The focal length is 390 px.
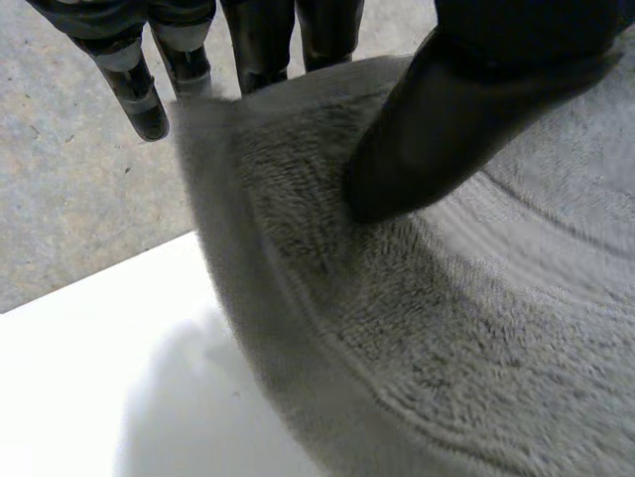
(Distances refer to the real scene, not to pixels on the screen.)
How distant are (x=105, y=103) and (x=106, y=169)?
0.07 metres

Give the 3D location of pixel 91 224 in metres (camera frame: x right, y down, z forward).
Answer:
(-0.269, -0.021, 0.458)

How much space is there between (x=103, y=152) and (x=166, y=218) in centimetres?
10.4

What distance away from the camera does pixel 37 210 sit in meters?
0.43

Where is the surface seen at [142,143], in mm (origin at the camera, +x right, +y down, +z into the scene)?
(-215, -120, 472)

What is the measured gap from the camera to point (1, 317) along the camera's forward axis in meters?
0.41

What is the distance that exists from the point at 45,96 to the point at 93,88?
49 mm

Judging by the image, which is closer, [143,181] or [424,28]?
[143,181]

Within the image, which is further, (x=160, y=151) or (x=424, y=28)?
(x=424, y=28)

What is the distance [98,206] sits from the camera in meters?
0.46

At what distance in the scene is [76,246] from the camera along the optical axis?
45.4 centimetres

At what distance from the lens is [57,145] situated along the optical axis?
16.96 inches

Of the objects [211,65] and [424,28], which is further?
[424,28]

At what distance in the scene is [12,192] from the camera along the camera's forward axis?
16.43 inches

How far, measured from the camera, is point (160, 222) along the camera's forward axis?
0.50 metres

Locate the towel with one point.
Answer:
(446, 348)

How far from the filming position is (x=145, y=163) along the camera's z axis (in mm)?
478

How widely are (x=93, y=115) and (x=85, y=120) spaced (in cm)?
1.0
